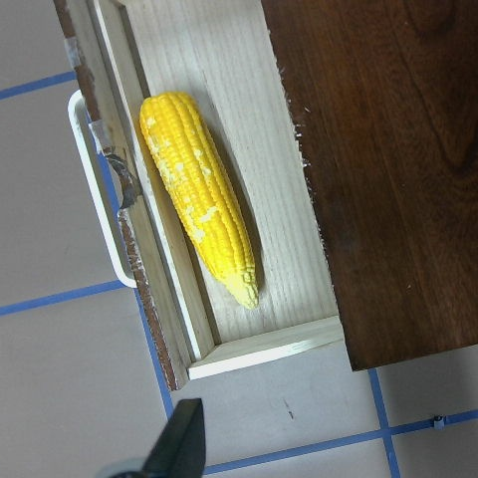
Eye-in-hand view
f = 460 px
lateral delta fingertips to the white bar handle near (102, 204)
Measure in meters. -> left: 0.180 m
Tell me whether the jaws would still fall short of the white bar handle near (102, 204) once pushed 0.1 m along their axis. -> yes
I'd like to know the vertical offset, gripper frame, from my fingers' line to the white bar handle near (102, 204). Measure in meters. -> up: 0.062 m
